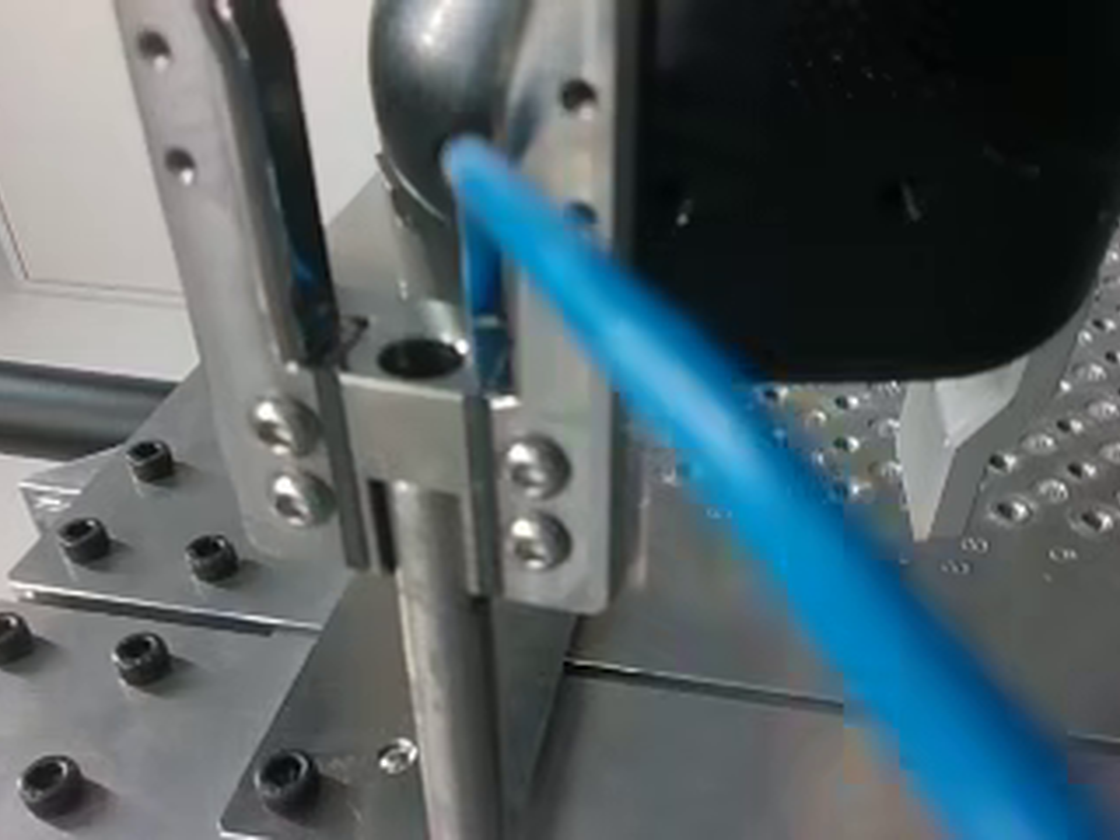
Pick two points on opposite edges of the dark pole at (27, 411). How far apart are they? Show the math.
Actual size ≈ 2.8 cm
Opposite edges: (22, 452), (33, 365)
Size in pixels = √((33 - 22)² + (452 - 365)²) = 88 px
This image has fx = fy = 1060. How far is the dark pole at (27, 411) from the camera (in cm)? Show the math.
Distance from the camera = focal length · actual size / size in pixels = 1060 · 2.8 / 88 = 33.7 cm
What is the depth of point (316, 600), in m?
0.229
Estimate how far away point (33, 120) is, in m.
1.501
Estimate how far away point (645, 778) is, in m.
0.196
